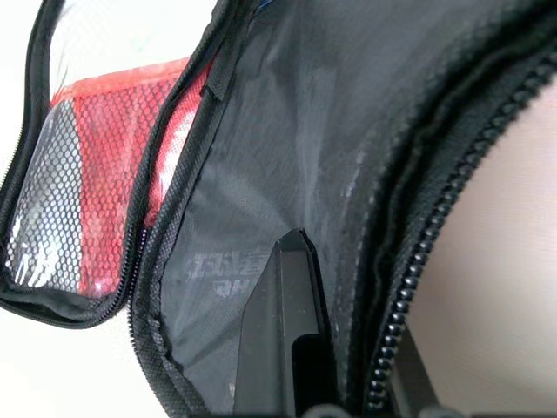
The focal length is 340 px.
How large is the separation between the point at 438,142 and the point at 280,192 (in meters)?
0.056

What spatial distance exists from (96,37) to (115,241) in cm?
11.0

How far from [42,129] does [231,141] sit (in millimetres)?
128

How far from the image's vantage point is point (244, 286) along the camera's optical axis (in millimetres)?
107

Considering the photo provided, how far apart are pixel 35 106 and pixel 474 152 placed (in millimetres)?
224

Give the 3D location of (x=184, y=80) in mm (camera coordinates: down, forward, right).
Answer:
(-53, 142, -37)

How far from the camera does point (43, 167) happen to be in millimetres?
181

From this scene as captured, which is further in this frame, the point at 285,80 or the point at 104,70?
the point at 104,70

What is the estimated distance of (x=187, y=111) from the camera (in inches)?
5.62

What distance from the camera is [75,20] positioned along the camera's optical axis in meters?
0.186

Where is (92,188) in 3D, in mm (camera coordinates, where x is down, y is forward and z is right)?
(-10, 166, -88)

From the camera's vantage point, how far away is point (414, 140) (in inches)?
2.56

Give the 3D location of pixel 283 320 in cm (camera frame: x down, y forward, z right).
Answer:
(2.1, 6.4, 0.2)

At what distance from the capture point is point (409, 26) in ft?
0.251

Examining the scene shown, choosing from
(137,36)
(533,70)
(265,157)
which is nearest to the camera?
(533,70)

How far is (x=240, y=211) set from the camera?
120mm

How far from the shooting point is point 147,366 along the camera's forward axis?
0.403 ft

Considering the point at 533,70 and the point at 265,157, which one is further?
the point at 265,157

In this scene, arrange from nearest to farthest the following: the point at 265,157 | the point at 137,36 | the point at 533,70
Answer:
the point at 533,70 < the point at 265,157 < the point at 137,36

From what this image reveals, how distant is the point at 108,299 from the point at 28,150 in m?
0.114

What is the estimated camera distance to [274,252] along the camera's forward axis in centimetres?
8.7

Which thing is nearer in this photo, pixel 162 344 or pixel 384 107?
pixel 384 107

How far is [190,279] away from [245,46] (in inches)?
3.66
